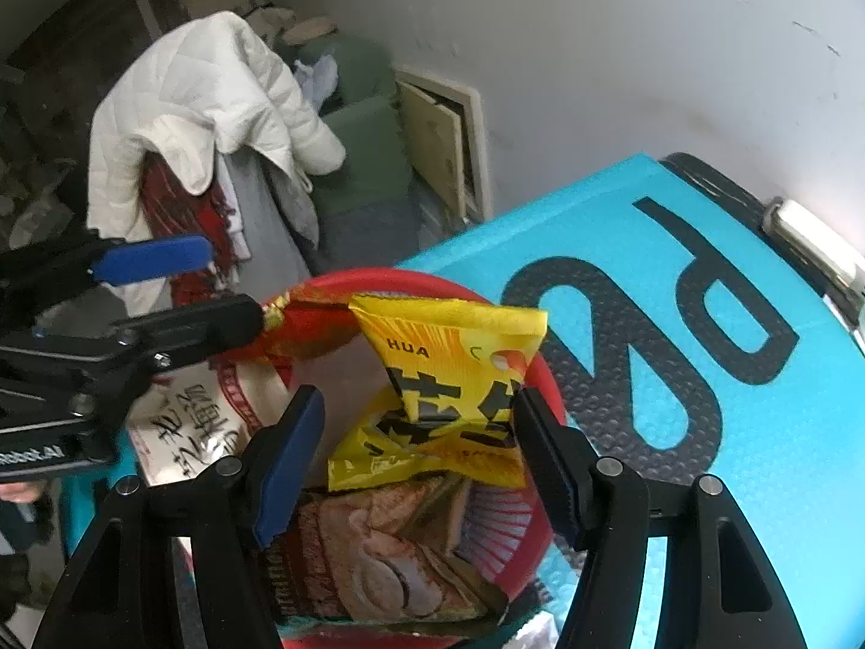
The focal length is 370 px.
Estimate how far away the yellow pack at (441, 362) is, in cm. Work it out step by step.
Real size ≈ 5.5 cm
Edges: (428, 470), (449, 300)
Size in the image = √((449 - 428)² + (470 - 300)²) = 171 px
Distance = focal length × real size / size in the image = 370 × 5.5 / 171 = 11.9 cm
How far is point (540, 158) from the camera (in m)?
0.599
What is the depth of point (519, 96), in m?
0.548
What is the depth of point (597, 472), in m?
0.070
